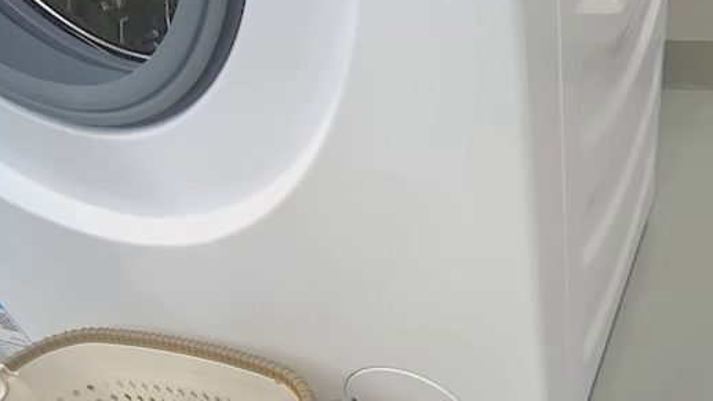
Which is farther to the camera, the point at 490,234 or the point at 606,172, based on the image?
the point at 606,172

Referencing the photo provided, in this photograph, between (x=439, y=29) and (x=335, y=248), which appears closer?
(x=439, y=29)

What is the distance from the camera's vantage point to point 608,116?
0.45 meters

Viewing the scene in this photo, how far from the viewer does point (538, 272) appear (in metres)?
0.35

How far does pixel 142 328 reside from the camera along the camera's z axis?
1.870 ft

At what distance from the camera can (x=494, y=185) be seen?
13.03 inches

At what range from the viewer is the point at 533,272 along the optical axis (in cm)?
34.9

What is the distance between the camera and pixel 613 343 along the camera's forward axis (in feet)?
1.94

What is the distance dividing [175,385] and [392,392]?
183 mm

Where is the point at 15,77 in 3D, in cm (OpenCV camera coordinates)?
(-21.4, -7.5, 48.5)

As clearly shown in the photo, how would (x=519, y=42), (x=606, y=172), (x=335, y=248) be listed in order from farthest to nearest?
1. (x=606, y=172)
2. (x=335, y=248)
3. (x=519, y=42)

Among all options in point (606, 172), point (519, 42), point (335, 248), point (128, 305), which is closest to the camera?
point (519, 42)

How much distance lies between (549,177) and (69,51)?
1.105 feet

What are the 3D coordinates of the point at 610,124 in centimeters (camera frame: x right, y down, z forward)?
(17.2, -5.3, 45.7)

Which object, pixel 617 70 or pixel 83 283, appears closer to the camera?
pixel 617 70

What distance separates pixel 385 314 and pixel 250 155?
124 millimetres

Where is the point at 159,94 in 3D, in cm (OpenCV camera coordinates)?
(-11.2, -6.0, 43.2)

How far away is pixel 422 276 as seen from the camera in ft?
1.28

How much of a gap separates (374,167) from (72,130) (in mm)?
235

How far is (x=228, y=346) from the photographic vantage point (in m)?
0.53

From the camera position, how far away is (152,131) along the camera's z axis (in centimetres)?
45.8

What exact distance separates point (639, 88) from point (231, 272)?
344 millimetres

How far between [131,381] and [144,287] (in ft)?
0.30
